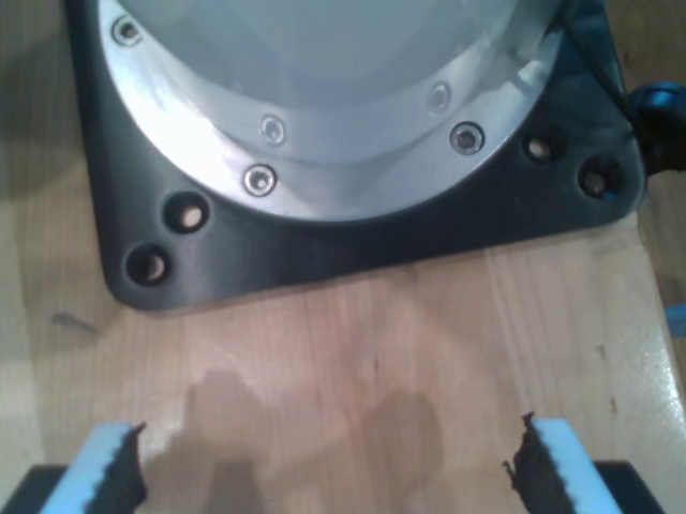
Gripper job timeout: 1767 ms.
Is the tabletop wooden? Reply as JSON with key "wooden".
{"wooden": true}
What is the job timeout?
1767 ms
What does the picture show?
A round silver metal base bolted to a black plate on a light wooden surface, with two gripper fingers at the bottom edge.
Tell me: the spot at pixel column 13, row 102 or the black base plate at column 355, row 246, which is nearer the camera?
the black base plate at column 355, row 246
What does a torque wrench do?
It tightens a fastener to a set torque.
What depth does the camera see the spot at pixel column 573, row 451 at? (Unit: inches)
about 4.4in
